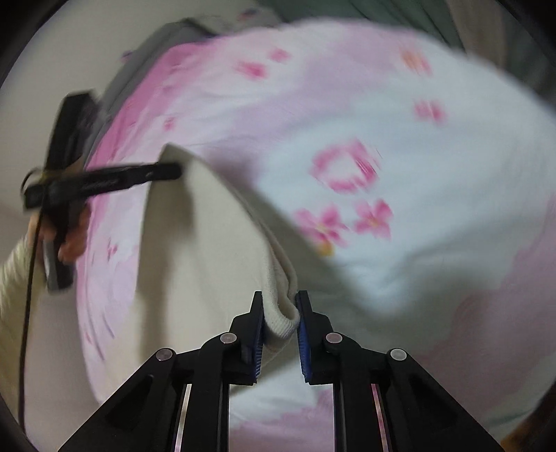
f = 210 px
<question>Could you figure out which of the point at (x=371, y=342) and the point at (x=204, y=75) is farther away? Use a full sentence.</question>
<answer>Between the point at (x=371, y=342) and the point at (x=204, y=75), the more distant from the lens is the point at (x=204, y=75).</answer>
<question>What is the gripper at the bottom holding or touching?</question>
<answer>It is pinching a fold of pale cream fabric.</answer>
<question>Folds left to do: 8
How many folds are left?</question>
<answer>8 folds</answer>
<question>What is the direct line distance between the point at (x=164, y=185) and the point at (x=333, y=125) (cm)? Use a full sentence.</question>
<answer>The Euclidean distance from the point at (x=164, y=185) to the point at (x=333, y=125) measures 20.4 cm.</answer>
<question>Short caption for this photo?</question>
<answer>Robot grippers handling pale fabric</answer>
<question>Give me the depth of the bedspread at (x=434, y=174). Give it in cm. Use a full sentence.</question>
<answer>Measured from the camera, the bedspread at (x=434, y=174) is 15.2 cm away.</answer>
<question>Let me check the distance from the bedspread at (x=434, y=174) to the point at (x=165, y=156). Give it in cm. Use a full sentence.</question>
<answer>Measured point to point, the bedspread at (x=434, y=174) and the point at (x=165, y=156) are 27.8 cm apart.</answer>
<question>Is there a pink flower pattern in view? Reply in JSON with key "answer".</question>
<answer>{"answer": "yes"}</answer>
